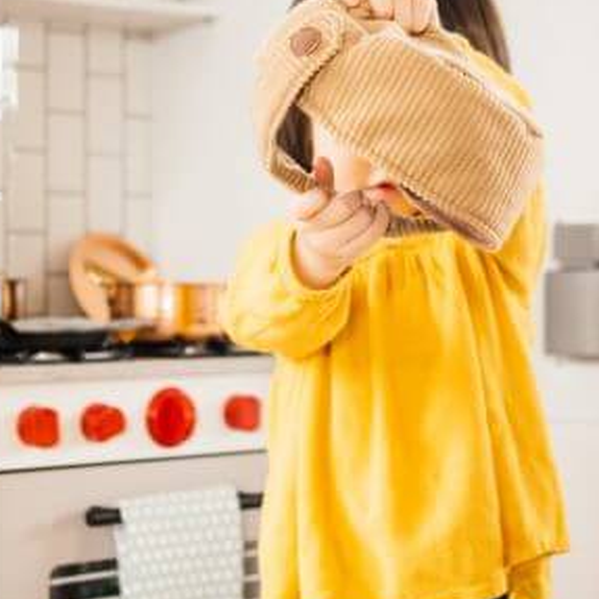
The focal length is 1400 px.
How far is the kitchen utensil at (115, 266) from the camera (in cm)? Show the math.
Endpoints: (83, 314), (147, 254)
Real span ≈ 16.6 cm
Span in the image = √((147 - 83)² + (314 - 254)²) = 88 px
Distance from the camera = focal length × real span / span in the image = 1400 × 16.6 / 88 = 264.1 cm
